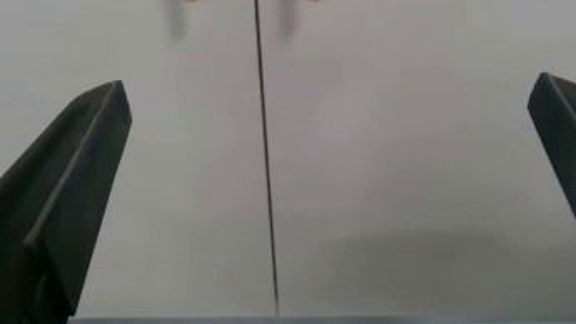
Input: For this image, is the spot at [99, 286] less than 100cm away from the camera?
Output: yes
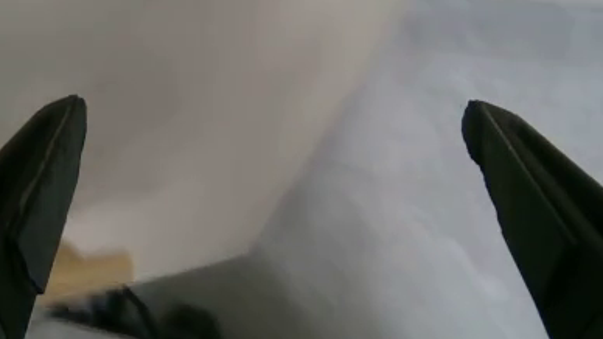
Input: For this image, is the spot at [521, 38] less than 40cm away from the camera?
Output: no
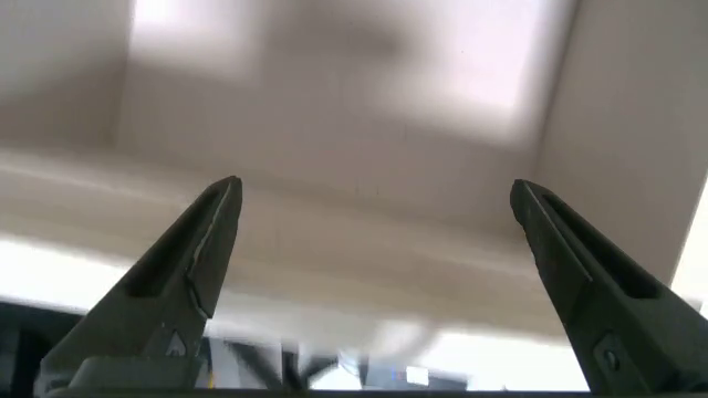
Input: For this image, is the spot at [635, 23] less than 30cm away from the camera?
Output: yes
